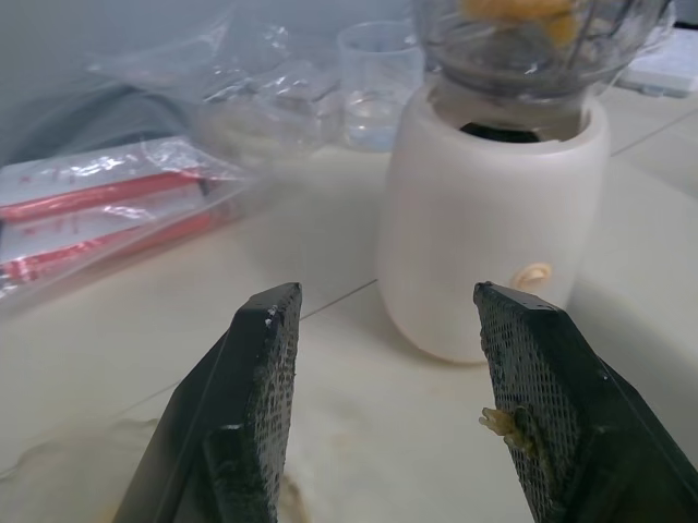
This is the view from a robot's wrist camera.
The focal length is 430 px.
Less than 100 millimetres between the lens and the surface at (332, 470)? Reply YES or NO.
NO
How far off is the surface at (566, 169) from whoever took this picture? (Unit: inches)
I'd estimate 8.2 inches.
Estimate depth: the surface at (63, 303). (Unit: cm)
It's roughly 35.5 centimetres from the lens.
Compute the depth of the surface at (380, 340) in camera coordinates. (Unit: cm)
The camera is 31.1 centimetres from the surface at (380, 340).
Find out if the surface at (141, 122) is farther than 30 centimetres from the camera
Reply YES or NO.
YES
